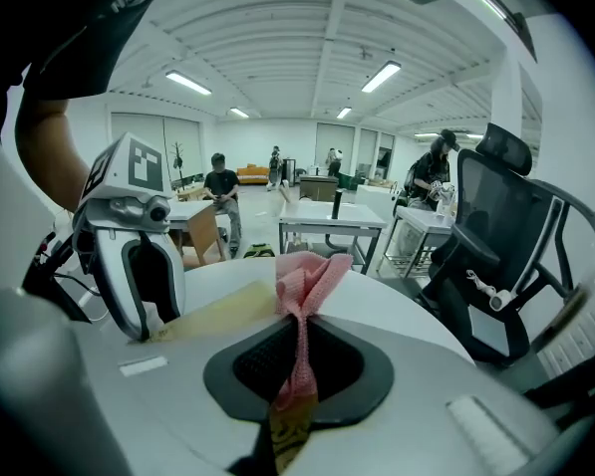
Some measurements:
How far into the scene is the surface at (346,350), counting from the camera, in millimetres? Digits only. 63
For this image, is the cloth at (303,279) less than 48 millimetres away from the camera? no
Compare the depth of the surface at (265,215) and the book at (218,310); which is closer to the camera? book at (218,310)
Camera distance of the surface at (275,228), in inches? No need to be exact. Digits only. 102
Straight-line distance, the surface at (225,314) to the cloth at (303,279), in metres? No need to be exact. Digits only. 0.08
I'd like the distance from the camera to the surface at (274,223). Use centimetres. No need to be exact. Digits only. 275
